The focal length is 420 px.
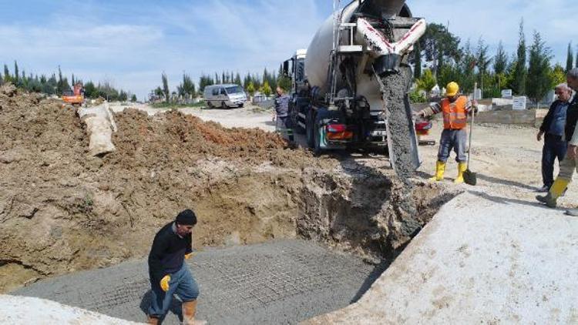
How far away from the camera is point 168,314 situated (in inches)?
200

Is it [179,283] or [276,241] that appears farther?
[276,241]

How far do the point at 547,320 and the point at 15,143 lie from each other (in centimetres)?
753

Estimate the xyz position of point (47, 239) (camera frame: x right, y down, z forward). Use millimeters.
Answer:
(-3469, 1112, 6031)

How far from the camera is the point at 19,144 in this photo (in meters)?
6.81

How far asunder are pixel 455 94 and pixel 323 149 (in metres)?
2.96

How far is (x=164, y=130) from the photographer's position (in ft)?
28.3

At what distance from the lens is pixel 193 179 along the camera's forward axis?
7.35 m

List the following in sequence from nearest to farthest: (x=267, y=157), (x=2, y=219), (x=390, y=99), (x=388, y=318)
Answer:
(x=388, y=318), (x=2, y=219), (x=390, y=99), (x=267, y=157)

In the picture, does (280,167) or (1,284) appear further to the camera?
(280,167)

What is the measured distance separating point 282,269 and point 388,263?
1.56 meters

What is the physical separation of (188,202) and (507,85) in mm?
20403

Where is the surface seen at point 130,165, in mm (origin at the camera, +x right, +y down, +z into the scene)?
(-2709, 46, 7184)

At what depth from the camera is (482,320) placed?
3.72 meters

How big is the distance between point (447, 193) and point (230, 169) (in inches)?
145

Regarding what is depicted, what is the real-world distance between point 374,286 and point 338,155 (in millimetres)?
4614

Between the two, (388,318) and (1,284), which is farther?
(1,284)

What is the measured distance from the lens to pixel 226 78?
159 ft

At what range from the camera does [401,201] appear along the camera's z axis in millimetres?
6195

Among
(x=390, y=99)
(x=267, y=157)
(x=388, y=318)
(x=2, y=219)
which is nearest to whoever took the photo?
(x=388, y=318)

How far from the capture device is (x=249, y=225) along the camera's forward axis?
7.43m

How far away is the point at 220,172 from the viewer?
24.5ft

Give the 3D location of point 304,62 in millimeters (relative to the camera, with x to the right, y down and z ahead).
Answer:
(405, -2692, 11328)
